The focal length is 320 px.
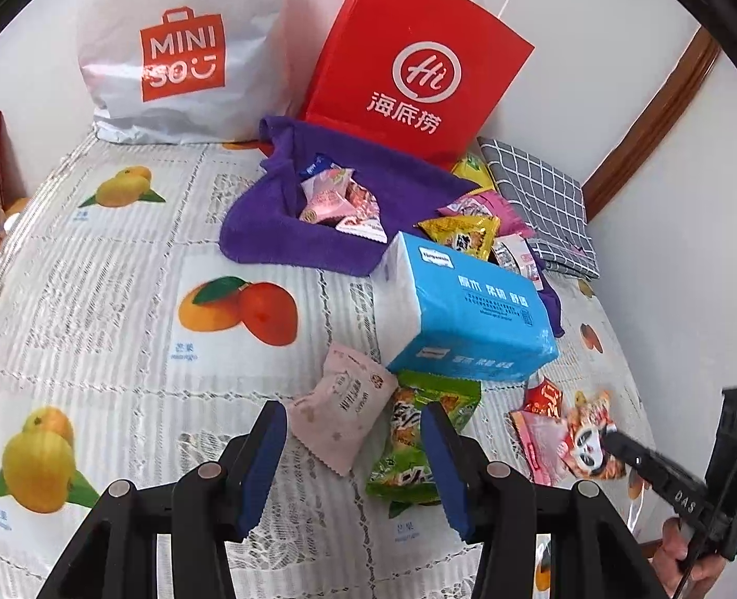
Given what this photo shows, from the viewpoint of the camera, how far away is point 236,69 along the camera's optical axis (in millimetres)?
234

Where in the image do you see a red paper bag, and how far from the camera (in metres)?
[411, 69], 0.301 metres

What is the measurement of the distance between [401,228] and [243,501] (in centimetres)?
30.6

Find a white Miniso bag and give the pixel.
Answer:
(182, 54)

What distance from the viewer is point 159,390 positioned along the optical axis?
14.6 cm

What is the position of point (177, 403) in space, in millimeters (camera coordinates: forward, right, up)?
(148, -106, -56)

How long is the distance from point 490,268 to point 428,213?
6.02 inches

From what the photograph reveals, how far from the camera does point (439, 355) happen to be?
208 millimetres

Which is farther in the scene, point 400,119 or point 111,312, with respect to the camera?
point 400,119

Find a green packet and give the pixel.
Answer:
[421,434]

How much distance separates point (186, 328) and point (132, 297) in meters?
0.05

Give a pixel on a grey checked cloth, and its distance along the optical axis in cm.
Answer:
[541, 200], 52.1 cm

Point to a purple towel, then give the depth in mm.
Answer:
(265, 226), 214 mm

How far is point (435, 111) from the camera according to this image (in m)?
0.35

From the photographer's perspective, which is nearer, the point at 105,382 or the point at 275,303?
the point at 105,382

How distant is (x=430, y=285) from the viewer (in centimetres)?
20.5

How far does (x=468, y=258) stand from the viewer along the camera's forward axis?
0.25 m

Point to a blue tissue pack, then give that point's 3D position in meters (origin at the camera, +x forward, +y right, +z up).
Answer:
(468,309), at (0.207, 0.067, -0.006)

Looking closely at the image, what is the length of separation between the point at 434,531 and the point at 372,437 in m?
0.07

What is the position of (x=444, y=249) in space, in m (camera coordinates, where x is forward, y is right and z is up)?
(0.240, 0.059, 0.039)

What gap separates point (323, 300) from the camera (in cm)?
23.6

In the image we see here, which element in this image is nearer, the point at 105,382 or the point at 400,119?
the point at 105,382

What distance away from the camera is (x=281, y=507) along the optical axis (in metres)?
0.14
